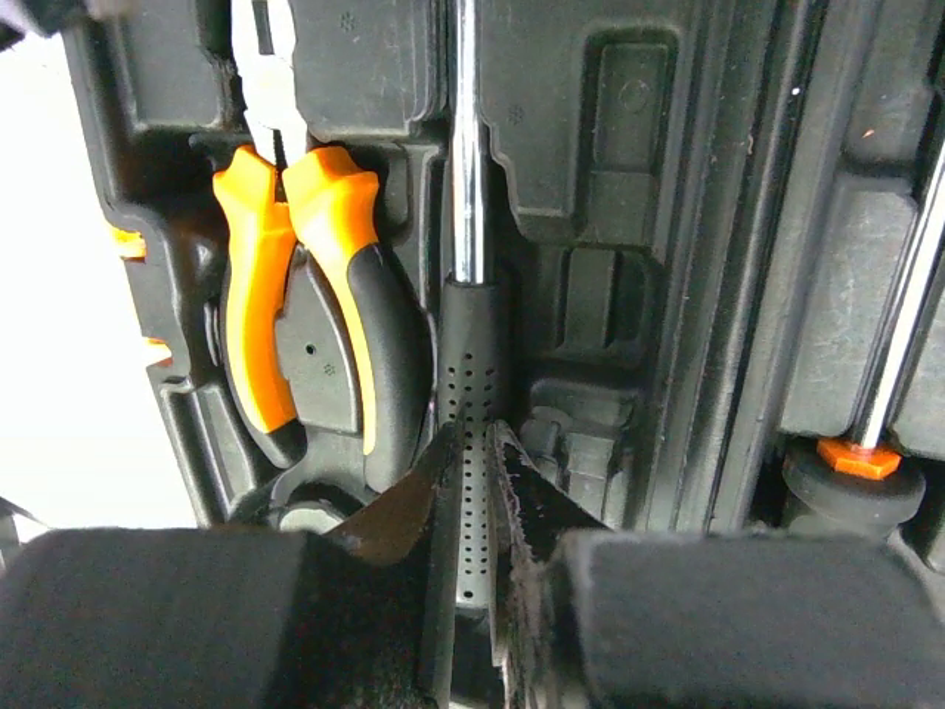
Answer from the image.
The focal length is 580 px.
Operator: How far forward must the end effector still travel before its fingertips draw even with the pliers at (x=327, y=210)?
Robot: 2.9 cm or so.
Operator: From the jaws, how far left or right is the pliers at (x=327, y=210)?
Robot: 3.4 cm to the left to line up with the pliers at (x=327, y=210).
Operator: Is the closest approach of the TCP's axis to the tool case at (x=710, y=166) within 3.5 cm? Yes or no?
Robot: No
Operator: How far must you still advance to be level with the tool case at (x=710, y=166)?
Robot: 0.7 cm.
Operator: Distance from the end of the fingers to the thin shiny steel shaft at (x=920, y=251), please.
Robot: That's about 10.0 cm.
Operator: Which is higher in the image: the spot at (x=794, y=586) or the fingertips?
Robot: The fingertips are higher in the image.
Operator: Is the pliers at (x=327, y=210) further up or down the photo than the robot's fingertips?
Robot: The pliers at (x=327, y=210) is further up in the photo.
